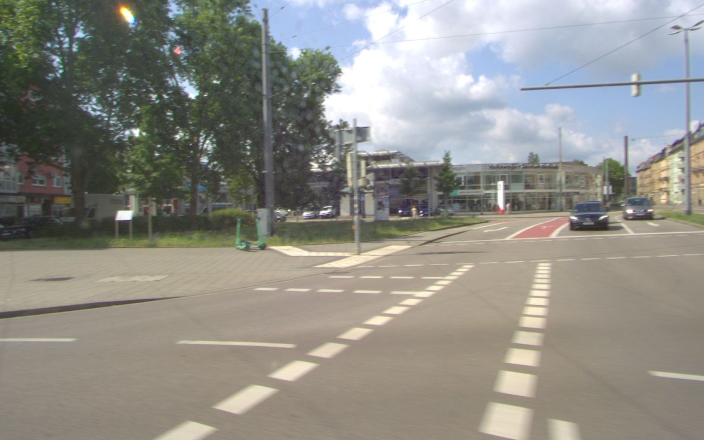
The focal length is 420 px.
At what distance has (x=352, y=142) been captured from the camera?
577 inches

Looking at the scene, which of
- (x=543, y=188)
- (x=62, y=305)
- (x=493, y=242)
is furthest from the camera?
(x=543, y=188)

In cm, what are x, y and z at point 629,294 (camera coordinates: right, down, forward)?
(474, 122, 742)

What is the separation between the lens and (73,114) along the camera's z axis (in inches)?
1068

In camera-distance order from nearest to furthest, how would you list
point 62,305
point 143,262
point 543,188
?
point 62,305 → point 143,262 → point 543,188

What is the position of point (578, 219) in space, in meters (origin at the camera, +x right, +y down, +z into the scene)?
(11.87, -0.06, 22.56)

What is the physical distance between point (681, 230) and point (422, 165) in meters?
39.6

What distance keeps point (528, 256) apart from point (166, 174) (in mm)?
15806

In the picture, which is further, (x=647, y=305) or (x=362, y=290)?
(x=362, y=290)

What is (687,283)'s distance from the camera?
325 inches

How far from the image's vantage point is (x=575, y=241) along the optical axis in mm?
18054

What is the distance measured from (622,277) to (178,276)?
1016 centimetres

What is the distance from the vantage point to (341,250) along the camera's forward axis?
16.1 m

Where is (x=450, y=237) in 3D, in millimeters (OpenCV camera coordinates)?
(5318, 898, 22933)

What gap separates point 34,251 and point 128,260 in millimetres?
5037

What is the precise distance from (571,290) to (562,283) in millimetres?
900

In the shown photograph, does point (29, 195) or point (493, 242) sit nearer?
point (493, 242)

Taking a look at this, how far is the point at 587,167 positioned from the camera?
2849 inches

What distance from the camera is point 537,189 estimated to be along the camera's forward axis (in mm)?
65292

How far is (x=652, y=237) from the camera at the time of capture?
60.4 ft

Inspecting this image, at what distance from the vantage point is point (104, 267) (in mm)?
12053

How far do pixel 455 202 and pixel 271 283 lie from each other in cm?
6760

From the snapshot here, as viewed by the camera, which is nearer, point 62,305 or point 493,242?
point 62,305
